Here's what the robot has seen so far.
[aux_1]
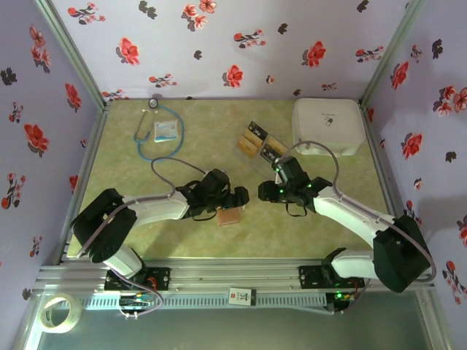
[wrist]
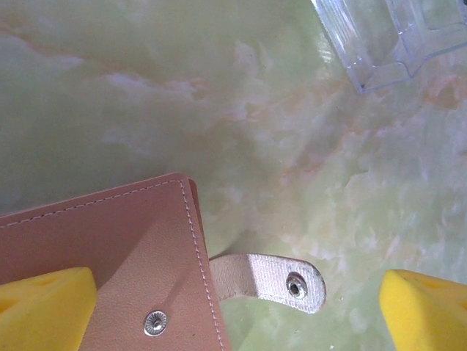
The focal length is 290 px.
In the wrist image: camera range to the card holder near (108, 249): 98 millimetres
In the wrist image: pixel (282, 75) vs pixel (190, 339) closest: pixel (190, 339)
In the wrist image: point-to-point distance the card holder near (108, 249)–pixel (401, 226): 222 millimetres
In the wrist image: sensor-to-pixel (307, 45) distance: 162 millimetres
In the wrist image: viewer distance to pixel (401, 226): 230 millimetres
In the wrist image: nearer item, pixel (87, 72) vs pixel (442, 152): pixel (87, 72)
